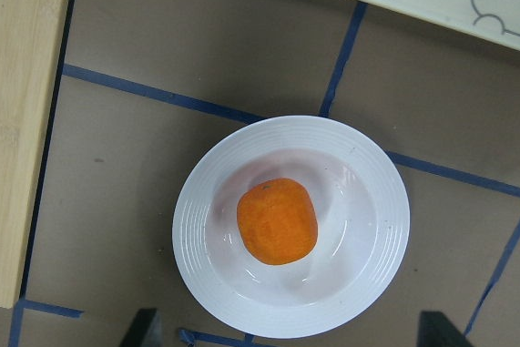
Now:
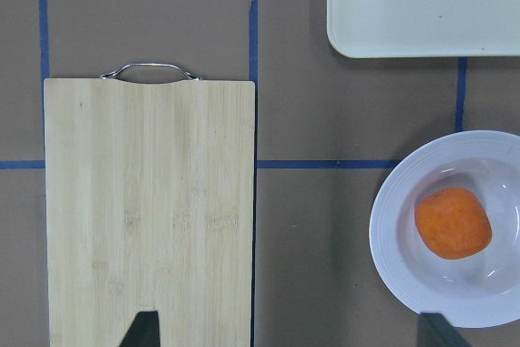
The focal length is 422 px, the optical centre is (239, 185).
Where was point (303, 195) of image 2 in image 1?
[116, 125]
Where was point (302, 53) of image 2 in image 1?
out of view
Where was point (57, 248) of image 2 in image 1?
out of view
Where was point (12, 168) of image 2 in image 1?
out of view
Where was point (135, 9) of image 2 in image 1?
out of view
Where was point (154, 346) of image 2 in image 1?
on the gripper
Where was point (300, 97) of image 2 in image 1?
out of view
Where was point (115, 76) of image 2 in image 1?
out of view
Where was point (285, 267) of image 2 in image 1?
[77, 209]
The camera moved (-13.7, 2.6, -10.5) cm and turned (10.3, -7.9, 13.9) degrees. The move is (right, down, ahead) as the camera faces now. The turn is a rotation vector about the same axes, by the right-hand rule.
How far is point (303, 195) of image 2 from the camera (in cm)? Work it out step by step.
In image 1: (116, 125)
Lens distortion: small
With the camera's turn undone = (116, 125) rotated by (-10.3, 7.9, -13.9) degrees = (176, 225)
Shift in x = 176 − 303 = -127 px
Pixels from centre = 176 − 239 = -63 px
Depth = (focal length × move right − pixels from centre × move ahead) ÷ shift = (422 × (-13.7) − (-63) × (-10.5)) ÷ (-127) = (-5781.4 − 661.5) ÷ (-127) = -6442.9 ÷ (-127) = 50.7 cm
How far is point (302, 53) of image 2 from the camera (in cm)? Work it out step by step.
In image 1: out of view, so can't triangulate
Depth by eye ≈ 48.7 cm
